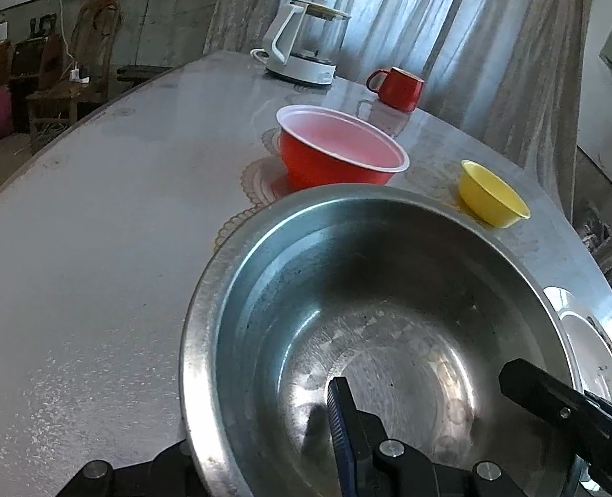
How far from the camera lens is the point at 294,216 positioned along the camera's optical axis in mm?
122

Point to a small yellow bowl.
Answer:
(495, 192)

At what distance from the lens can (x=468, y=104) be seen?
5.032 ft

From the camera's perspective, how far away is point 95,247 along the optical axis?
0.528ft

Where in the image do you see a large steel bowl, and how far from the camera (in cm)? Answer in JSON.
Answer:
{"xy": [347, 312], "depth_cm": 15.2}

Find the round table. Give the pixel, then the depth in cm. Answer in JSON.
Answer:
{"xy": [57, 259], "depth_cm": 14.6}

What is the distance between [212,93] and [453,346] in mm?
417

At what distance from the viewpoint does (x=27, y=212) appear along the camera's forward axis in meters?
0.16

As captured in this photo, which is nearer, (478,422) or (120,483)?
(120,483)

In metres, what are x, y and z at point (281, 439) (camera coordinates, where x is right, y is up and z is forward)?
(-0.009, -0.073, 0.109)

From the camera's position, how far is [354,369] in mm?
136

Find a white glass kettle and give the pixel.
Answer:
(305, 48)

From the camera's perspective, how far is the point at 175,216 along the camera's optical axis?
0.20m

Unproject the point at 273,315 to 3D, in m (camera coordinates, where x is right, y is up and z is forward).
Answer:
(-0.013, -0.026, 0.124)

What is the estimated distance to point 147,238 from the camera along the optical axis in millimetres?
178

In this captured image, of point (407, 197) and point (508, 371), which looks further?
point (407, 197)

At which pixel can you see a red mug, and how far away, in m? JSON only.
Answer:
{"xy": [397, 85], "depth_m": 0.613}

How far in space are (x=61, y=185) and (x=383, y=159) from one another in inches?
10.57

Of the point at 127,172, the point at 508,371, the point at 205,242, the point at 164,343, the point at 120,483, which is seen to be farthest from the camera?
the point at 127,172

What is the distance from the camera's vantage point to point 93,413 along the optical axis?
9.9cm

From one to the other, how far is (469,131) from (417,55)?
0.52m

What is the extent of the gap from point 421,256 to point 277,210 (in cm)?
8.0
